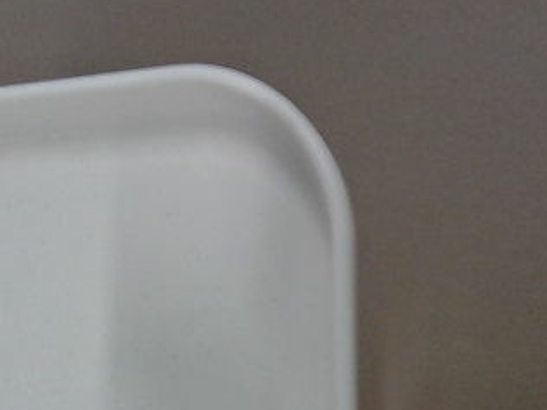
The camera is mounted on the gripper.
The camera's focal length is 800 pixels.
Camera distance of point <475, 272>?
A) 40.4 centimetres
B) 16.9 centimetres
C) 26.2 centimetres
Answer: C)
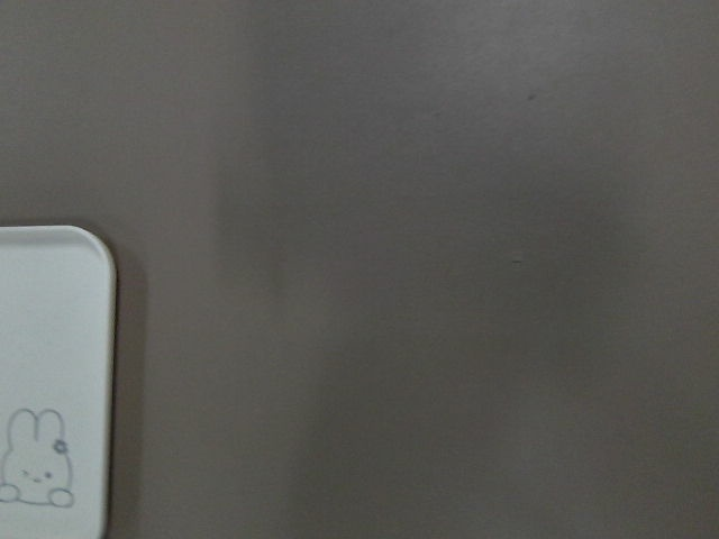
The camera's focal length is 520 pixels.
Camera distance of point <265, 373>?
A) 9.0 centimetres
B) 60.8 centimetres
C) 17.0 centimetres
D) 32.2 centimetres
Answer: D)
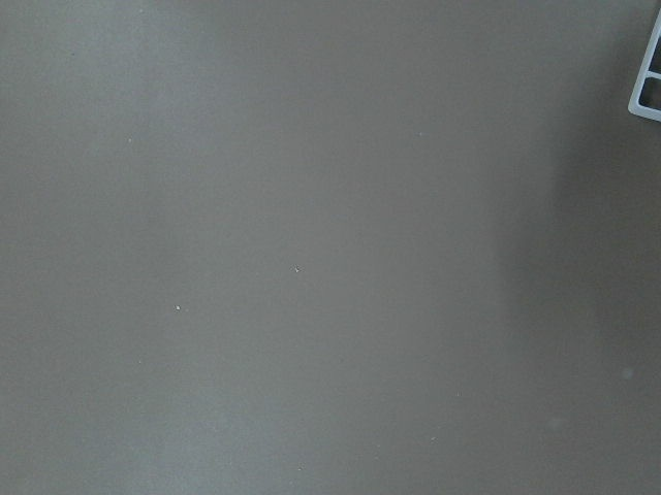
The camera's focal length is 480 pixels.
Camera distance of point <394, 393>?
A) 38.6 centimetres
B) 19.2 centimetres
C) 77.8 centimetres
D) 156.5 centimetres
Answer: A)
